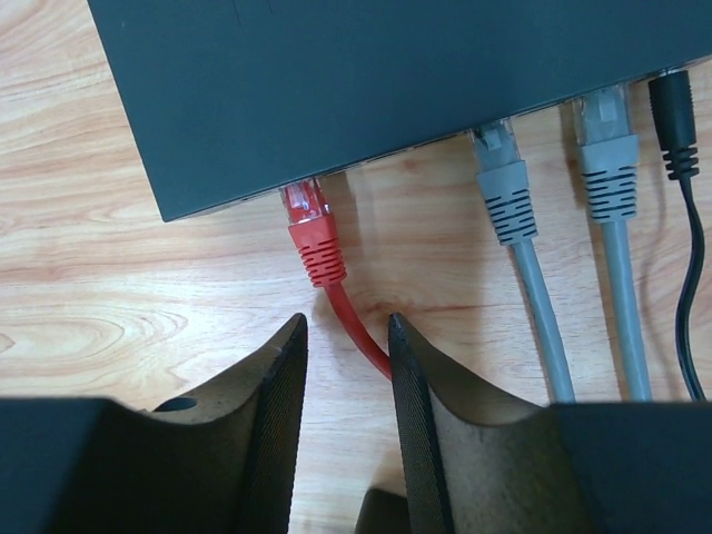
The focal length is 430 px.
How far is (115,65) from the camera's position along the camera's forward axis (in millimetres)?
127

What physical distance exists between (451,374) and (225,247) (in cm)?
10.1

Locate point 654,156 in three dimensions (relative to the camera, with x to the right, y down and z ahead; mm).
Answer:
(87, -31, 122)

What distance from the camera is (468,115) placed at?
10.8cm

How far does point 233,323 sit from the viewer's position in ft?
0.546

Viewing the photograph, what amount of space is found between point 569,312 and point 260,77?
4.60 inches

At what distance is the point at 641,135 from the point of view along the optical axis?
0.398 feet

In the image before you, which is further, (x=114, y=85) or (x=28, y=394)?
(x=28, y=394)

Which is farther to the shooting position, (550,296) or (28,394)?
(28,394)

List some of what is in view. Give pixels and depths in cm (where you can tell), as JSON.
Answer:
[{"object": "red plug", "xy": [310, 228], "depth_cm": 13.2}, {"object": "black power plug", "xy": [672, 124], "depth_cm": 10.6}, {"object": "black switch", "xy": [389, 79], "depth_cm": 11.0}, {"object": "red cable", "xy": [363, 334]}]

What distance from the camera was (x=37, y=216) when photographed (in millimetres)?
178

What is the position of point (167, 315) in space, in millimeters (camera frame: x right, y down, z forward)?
(-74, 20, 173)

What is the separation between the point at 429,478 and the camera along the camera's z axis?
71 millimetres

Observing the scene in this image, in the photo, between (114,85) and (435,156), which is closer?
(435,156)

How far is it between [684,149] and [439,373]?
8.5cm

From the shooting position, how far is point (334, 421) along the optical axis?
0.165 m

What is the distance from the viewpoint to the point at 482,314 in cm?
14.3

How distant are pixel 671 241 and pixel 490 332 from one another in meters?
0.059
